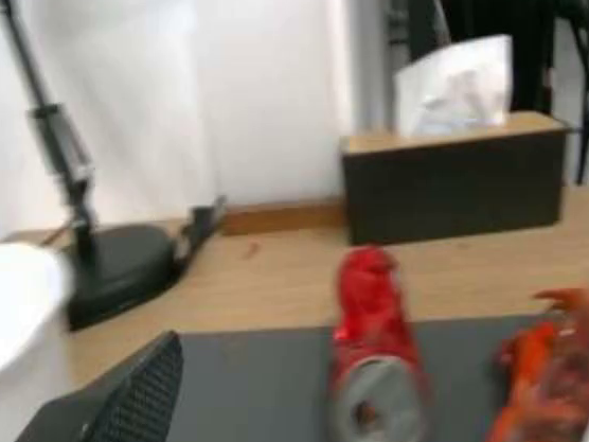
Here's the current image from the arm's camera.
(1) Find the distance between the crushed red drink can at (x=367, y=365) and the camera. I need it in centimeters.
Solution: The crushed red drink can at (x=367, y=365) sits about 28.4 centimeters away.
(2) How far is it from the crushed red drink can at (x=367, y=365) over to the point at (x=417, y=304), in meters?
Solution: Straight line: 0.163 meters.
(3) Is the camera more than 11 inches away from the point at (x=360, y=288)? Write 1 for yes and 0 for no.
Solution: 1
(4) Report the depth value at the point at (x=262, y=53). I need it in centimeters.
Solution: That's 58.8 centimeters.
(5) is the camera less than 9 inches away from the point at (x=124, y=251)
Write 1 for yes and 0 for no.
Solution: 0
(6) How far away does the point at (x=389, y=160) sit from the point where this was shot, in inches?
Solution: The camera is 20.2 inches from the point at (x=389, y=160).
